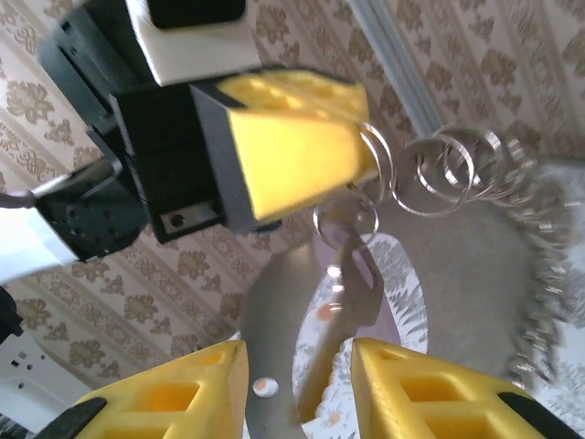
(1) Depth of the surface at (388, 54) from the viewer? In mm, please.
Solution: 746
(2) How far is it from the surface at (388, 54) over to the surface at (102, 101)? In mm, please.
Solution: 679
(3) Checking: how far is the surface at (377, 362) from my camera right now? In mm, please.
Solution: 75
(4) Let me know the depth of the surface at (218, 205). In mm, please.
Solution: 169
